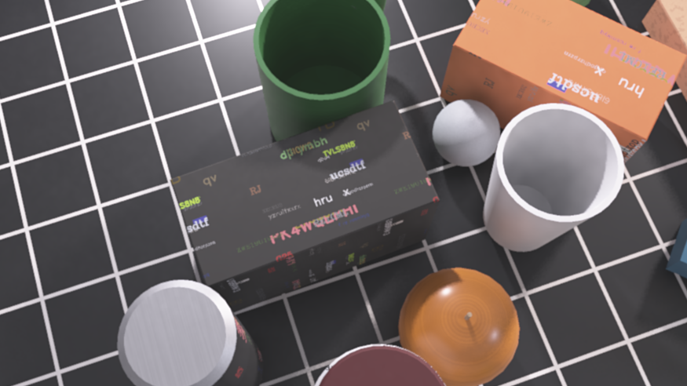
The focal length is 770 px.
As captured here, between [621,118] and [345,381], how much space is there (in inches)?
8.73

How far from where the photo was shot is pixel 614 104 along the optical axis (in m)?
0.45

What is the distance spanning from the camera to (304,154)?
1.402 feet

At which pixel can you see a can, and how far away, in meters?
[187, 342], 0.340 meters

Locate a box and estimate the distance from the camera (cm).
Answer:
(561, 65), 45.8 cm

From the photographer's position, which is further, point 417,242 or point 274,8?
point 417,242

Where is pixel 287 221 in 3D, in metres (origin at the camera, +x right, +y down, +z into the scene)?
(-0.030, 0.015, 0.415)

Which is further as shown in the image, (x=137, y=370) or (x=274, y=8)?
(x=274, y=8)

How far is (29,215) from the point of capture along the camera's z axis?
50.0cm

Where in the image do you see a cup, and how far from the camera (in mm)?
[550,176], 480 mm

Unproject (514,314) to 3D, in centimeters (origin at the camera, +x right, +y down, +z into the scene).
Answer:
(9.6, 6.8, 43.1)

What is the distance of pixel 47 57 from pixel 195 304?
27.7 centimetres

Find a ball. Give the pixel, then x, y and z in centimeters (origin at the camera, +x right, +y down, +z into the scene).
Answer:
(466, 132), at (7.6, -3.7, 47.5)

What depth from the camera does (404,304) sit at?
1.451 feet

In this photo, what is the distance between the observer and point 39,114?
52.3cm

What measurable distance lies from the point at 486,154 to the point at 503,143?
0.07 m

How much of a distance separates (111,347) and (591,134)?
1.014ft

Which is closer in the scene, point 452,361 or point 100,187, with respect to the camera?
point 452,361

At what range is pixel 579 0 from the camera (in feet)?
1.74

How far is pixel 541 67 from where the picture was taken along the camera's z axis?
18.00 inches

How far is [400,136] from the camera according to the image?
1.415 feet
